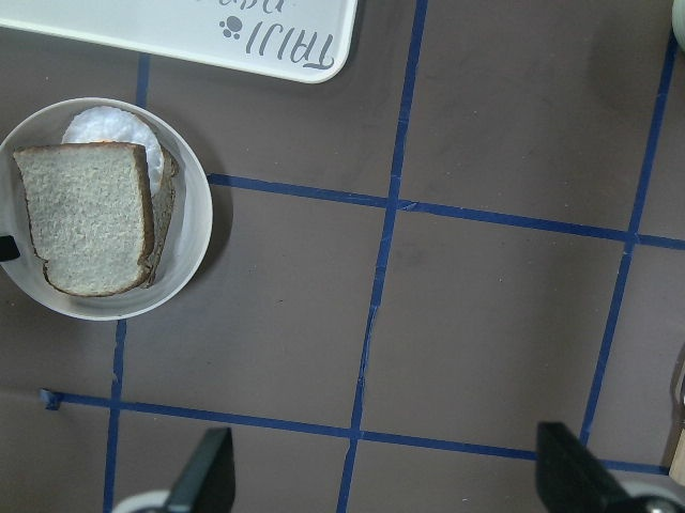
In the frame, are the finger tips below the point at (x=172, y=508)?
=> no
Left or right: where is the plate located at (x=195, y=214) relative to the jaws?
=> left
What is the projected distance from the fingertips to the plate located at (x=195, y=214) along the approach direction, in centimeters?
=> 31.6 centimetres
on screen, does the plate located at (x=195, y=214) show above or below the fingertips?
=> above
